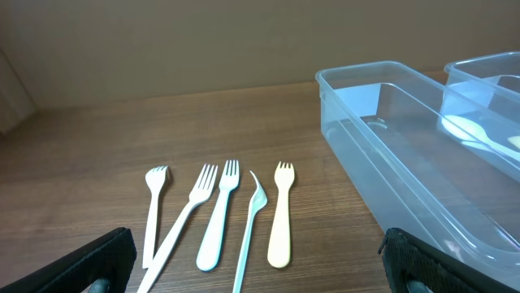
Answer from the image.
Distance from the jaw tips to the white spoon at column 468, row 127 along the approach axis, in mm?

218

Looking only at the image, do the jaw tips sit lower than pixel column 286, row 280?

no

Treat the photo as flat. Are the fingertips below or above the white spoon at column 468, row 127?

below

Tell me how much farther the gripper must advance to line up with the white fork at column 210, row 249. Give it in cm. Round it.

13

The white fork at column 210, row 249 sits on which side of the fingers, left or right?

left

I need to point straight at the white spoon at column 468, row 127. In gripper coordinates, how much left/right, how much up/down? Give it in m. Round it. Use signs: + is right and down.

(0.25, 0.04)

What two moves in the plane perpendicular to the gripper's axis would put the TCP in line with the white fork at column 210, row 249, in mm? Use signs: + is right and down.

(-52, 143)

